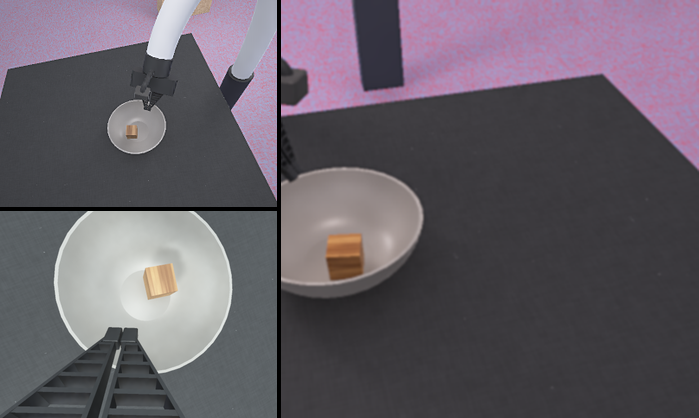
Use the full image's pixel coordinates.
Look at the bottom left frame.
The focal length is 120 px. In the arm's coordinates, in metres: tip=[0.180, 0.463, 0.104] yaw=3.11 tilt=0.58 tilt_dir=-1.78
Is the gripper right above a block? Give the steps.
Block: pixel (159, 281)
Spot straight below the gripper: (127, 324)
Error right in the picture ≈ 0.037 m
Error up in the picture ≈ 0.054 m
Picture right, in the arm's axes = (cos(yaw), sin(yaw)) = (cos(3.11), sin(3.11)) = (-1.000, 0.032)
Picture up, in the arm's axes = (-sin(yaw), cos(yaw)) = (-0.032, -1.000)
Move = error right · picture right + error up · picture up = 0.037 · (-1.000, 0.032) + 0.054 · (-0.032, -1.000) = (-0.039, -0.053) m
New position = tip + move = (0.180, 0.463) + (-0.039, -0.053) = (0.141, 0.410) m
Length of the move = √((-0.039)² + (-0.053)²) = 0.066 m
Lined up (within 0.02 m)? 0.066 ≥ 0.02, so no
